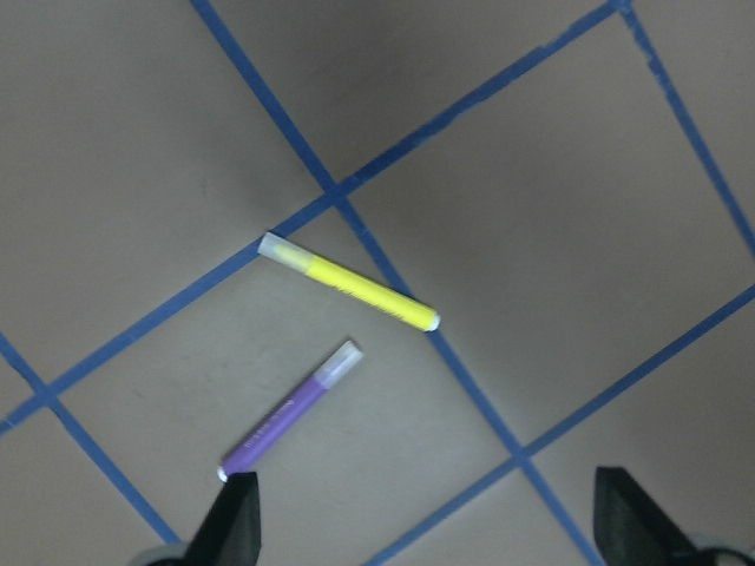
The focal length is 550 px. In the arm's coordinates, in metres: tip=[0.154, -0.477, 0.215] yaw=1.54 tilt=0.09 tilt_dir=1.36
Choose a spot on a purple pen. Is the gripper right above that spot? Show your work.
Purple pen: at (289, 414)
Spot straight below the gripper: (370, 328)
Offset right in the image ≈ -0.056 m
Offset up in the image ≈ -0.058 m
Image right, in the arm's axes = (cos(yaw), sin(yaw)) = (cos(1.54), sin(1.54)) = (0.031, 1.000)
Image up, in the arm's axes = (-sin(yaw), cos(yaw)) = (-1.000, 0.031)
Move = offset right · image right + offset up · image up = -0.056 · (0.031, 1.000) + (-0.058) · (-1.000, 0.031) = (0.056, -0.058) m
Target = tip + move = (0.154, -0.477) + (0.056, -0.058) = (0.210, -0.535) m
Length of the move = √(0.056² + (-0.058)²) = 0.081 m
Lined up (within 0.02 m)? 0.081 ≥ 0.02, so no
